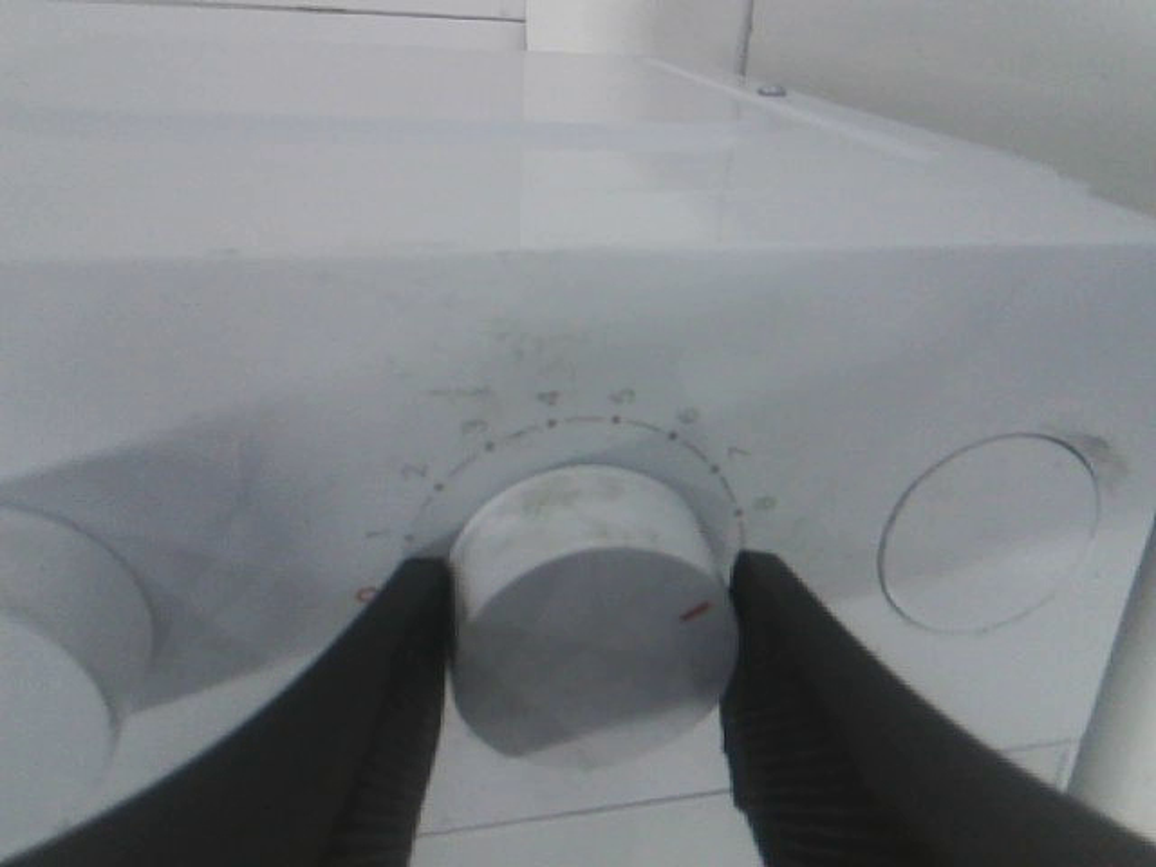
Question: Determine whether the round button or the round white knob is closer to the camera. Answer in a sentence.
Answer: The nearer to the camera, of the round button and the round white knob, is the round white knob.

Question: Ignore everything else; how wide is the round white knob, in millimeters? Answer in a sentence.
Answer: Side to side, the width of the round white knob is about 32 mm.

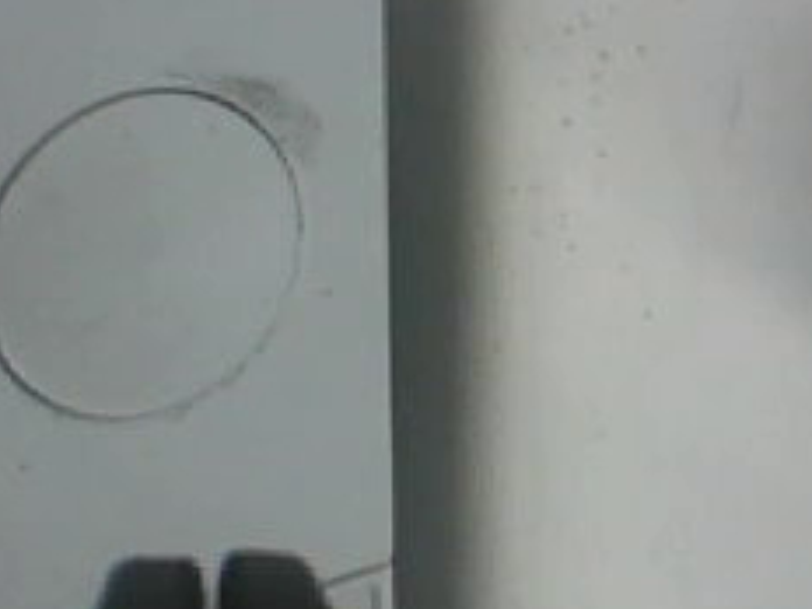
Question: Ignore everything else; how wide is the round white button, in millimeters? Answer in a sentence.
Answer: Side to side, the width of the round white button is about 36 mm.

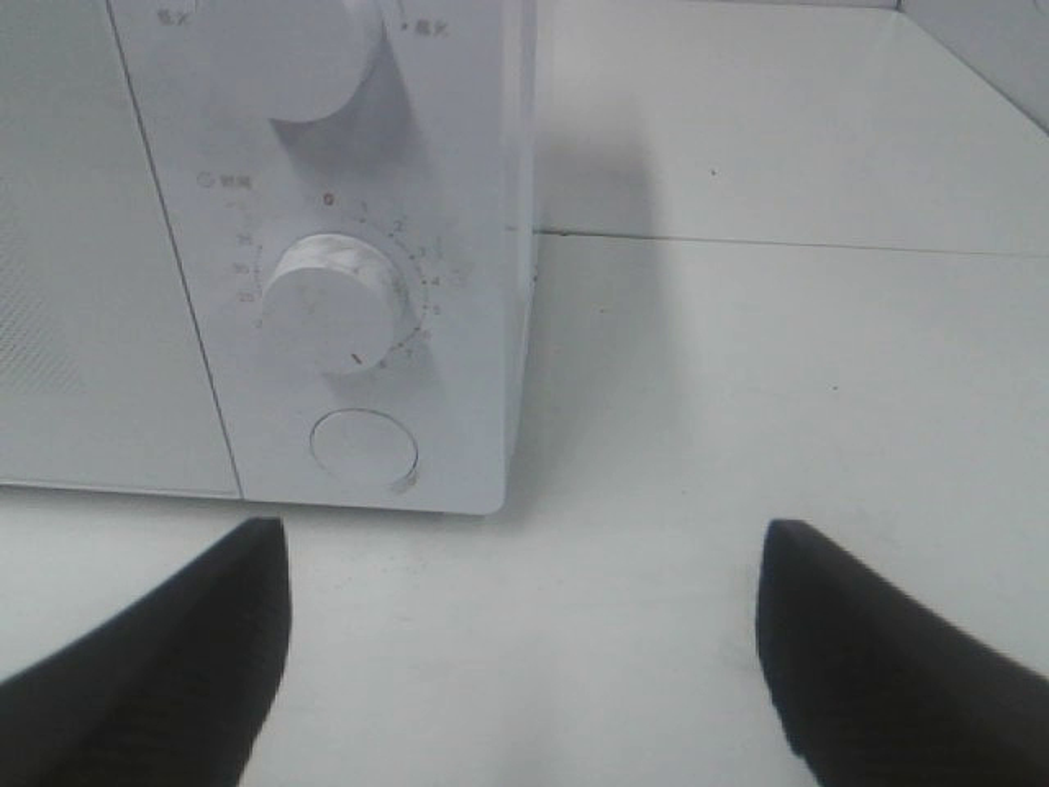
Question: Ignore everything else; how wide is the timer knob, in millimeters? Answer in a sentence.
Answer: Side to side, the width of the timer knob is about 37 mm.

